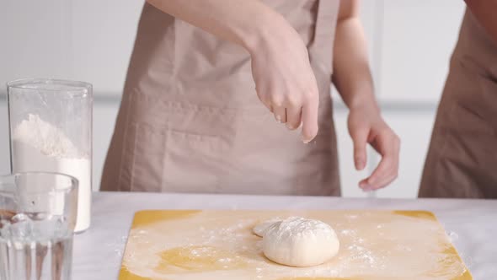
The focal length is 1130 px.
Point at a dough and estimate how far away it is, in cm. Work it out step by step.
Pixel: (300, 242)
Edges: (262, 241), (339, 243)
Apparent span = sqrt((339 - 262)**2 + (243 - 241)**2) = 77 px
Real span ~ 9.7 cm
Distance from the camera = focal length * real span / apparent span = 1130 * 9.7 / 77 = 142.4 cm
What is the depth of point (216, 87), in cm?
180.3
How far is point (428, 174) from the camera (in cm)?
202.2
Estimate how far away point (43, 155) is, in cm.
147.6
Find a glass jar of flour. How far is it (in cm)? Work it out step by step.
Pixel: (54, 133)
Edges: (32, 79), (88, 226)
Apparent span = sqrt((88 - 32)**2 + (226 - 79)**2) = 157 px
Real span ~ 20.6 cm
Distance from the camera = focal length * real span / apparent span = 1130 * 20.6 / 157 = 148.3 cm
